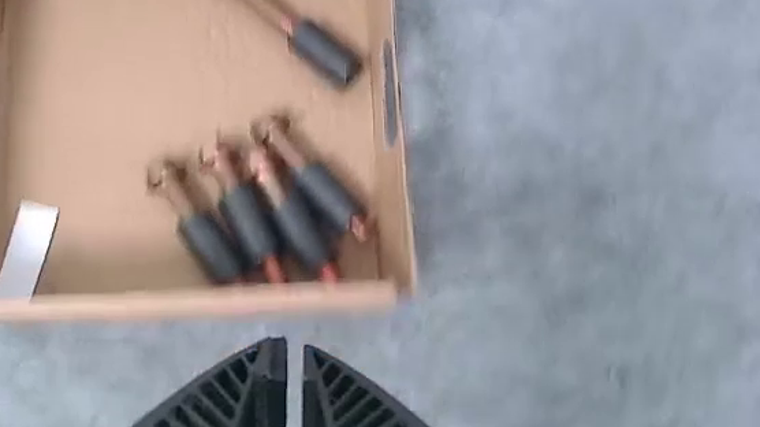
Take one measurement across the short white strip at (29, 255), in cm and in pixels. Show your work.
Physical span ≈ 1.8 cm
Endpoints: (7, 248), (45, 260)
Span in pixels = √((45 - 7)² + (260 - 248)²) = 40 px
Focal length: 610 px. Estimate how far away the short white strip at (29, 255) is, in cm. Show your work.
Depth = focal length × physical span / span in pixels = 610 × 1.8 / 40 = 27.4 cm
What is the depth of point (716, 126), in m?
0.295
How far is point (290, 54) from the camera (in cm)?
29.8
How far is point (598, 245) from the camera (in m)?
0.284
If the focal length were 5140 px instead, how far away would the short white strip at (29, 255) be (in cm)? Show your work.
Depth = focal length × physical span / span in pixels = 5140 × 1.8 / 40 = 231.3 cm
